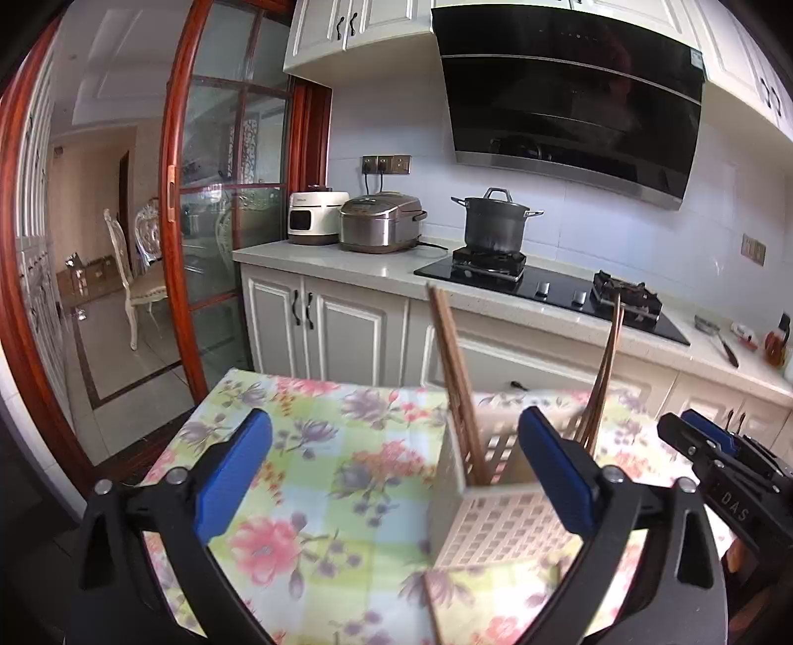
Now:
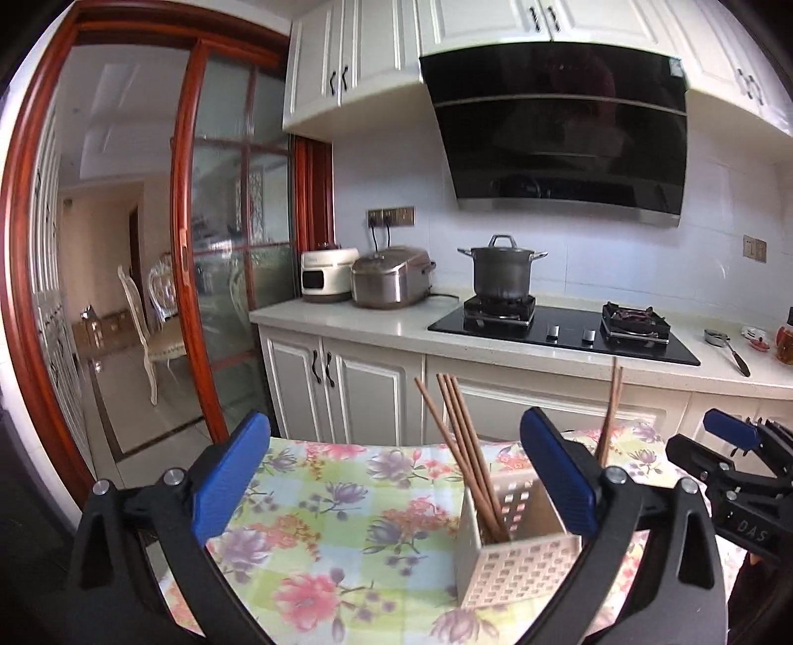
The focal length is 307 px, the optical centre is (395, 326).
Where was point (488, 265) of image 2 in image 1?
[481, 216]
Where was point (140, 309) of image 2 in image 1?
[124, 252]
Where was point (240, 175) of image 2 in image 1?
[235, 120]
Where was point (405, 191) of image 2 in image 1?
[403, 141]
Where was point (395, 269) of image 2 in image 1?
[385, 213]
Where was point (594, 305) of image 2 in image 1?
[586, 273]
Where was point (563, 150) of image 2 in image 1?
[569, 116]
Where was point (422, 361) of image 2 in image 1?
[405, 306]
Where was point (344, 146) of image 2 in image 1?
[345, 92]
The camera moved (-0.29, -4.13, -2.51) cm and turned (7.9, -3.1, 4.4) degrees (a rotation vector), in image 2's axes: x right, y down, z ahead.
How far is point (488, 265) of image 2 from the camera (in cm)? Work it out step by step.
Same point in image 1: (481, 216)
Lens distortion: too large to triangulate
Estimated depth ~ 88.8 cm
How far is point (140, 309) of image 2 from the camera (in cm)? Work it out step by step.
Same point in image 1: (124, 252)
Lens distortion: too large to triangulate
Estimated depth ~ 179.0 cm
